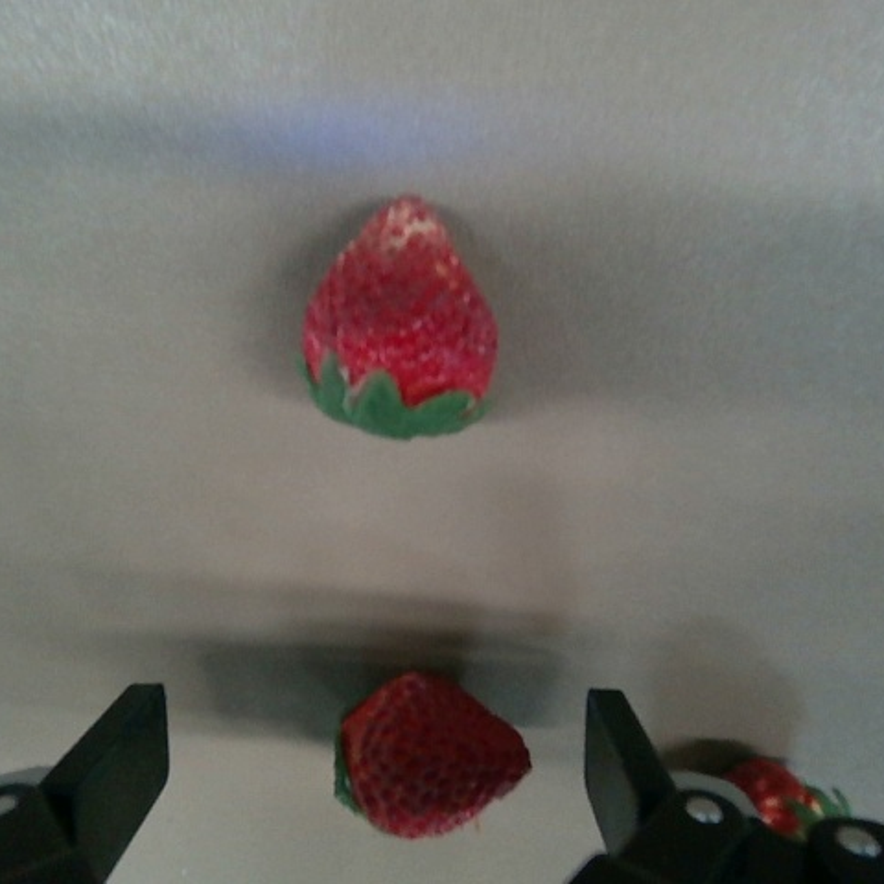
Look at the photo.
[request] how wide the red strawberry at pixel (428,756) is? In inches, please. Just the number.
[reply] 1.2
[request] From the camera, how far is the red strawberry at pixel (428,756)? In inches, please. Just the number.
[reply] 5.4
